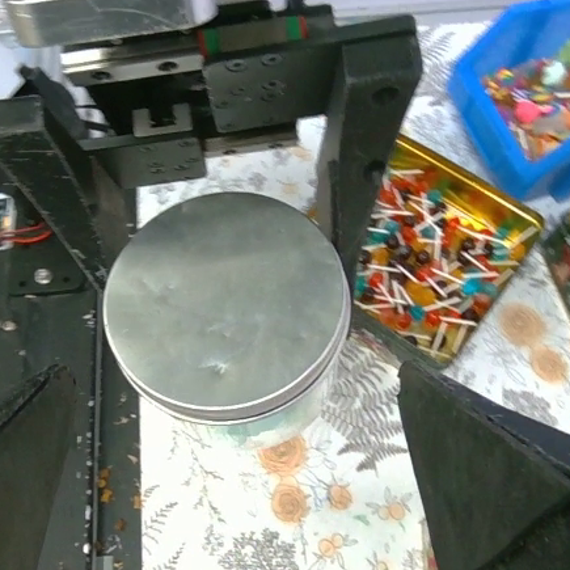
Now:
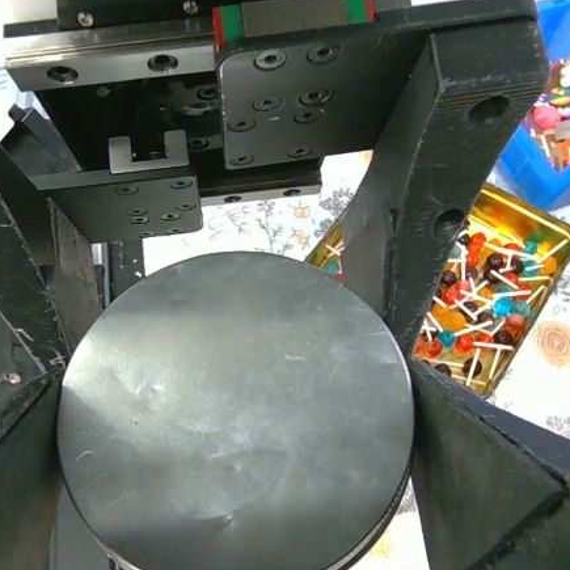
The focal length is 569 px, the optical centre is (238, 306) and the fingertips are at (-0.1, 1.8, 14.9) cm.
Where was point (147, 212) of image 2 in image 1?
[163, 164]
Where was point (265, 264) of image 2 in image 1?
[245, 200]
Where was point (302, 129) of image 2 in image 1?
[268, 105]
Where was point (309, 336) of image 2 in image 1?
[275, 248]
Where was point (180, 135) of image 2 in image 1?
[184, 107]
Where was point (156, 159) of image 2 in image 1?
[168, 125]
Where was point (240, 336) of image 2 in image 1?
[227, 250]
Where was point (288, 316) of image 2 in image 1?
[261, 236]
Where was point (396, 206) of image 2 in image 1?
[334, 159]
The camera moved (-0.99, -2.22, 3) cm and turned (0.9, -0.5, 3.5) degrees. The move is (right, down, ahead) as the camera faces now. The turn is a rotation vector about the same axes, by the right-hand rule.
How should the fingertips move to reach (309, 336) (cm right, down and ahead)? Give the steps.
In image 1: (275, 248)
Lens distortion: small
Without the rotation = (275, 248) rotated by (-0.9, 0.5, -3.5) degrees = (277, 255)
Disparity in y = 255 - 336 = -81 px
Pixels from centre = 255 - 306 = -51 px
Depth = (focal length · move down - pixels from centre · move ahead) / disparity = (569 · (-2.22) - (-51) · 3) / (-81) = (-1263.18 - (-153)) / (-81) = -1110.18 / (-81) = 13.7 cm
Right of the camera = (x - centre x) · depth / focal length = (309 - 238) · 13.7 / 569 = 1.7 cm
Down from the camera = (y - centre y) · depth / focal length = (336 - 306) · 13.7 / 569 = 0.7 cm
From the fingertips = (right, down, depth) - fingertips = (1.7, 0.7, 13.7) - (-0.1, 1.8, 14.9) = (1.8, -1.1, -1.2) cm
Would the fingertips close on that exact spot? maybe
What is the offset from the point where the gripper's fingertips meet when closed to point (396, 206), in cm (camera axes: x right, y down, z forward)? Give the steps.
In image 1: (334, 159)
Lens distortion: small
Without the rotation = (334, 159) rotated by (-0.9, 0.5, -3.5) degrees = (330, 163)
Disparity in x = 330 - 396 = -66 px
Pixels from centre = 330 - 238 = 92 px
Depth = (focal length · move right - pixels from centre · move ahead) / disparity = (569 · (-0.99) - 92 · 3) / (-66) = (-563.31 - 276) / (-66) = -839.31 / (-66) = 12.7 cm
Right of the camera = (x - centre x) · depth / focal length = (396 - 238) · 12.7 / 569 = 3.5 cm
Down from the camera = (y - centre y) · depth / focal length = (206 - 306) · 12.7 / 569 = -2.2 cm
From the fingertips = (right, down, depth) - fingertips = (3.5, -2.2, 12.7) - (-0.1, 1.8, 14.9) = (3.6, -4.0, -2.2) cm
Would the fingertips close on that exact spot? no
